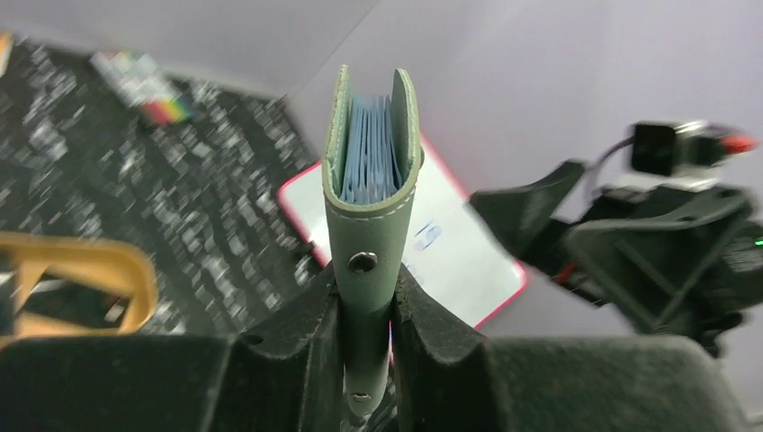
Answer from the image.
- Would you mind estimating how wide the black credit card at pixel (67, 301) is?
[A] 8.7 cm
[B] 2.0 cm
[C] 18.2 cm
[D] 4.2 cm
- D
